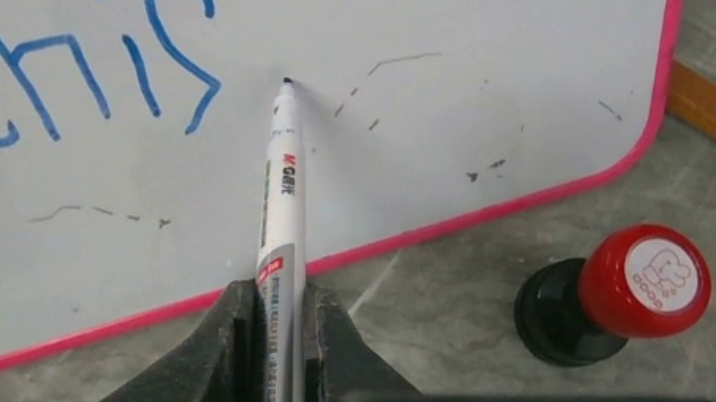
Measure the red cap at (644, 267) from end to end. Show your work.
Actual size ≈ 3.4 cm
Edge pixels: (644, 225), (644, 336)
Apparent size = 336 − 225 = 111 px
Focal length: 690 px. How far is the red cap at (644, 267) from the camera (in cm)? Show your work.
Distance from the camera = focal length × actual size / apparent size = 690 × 3.4 / 111 = 21.1 cm
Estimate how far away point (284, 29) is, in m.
0.194
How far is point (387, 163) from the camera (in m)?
0.235
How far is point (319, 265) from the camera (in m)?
0.254
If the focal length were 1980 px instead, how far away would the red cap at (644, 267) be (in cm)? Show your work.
Distance from the camera = focal length × actual size / apparent size = 1980 × 3.4 / 111 = 60.6 cm
